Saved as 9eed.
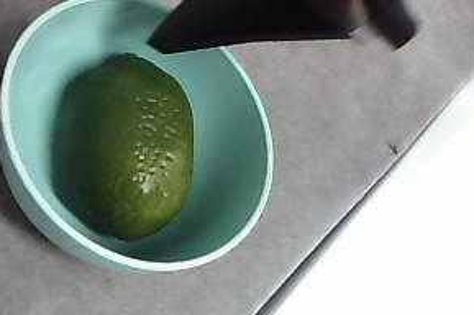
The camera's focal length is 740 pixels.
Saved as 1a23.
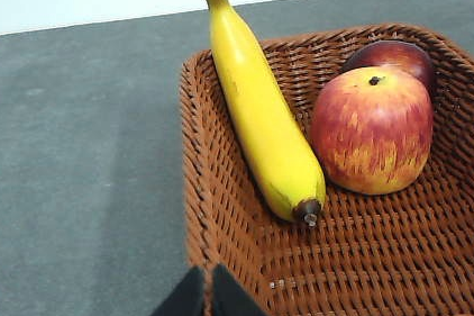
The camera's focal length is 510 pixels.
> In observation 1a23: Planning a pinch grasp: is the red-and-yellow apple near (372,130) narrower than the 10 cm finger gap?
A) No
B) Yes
B)
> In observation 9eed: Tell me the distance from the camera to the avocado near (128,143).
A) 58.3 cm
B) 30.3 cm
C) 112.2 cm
B)
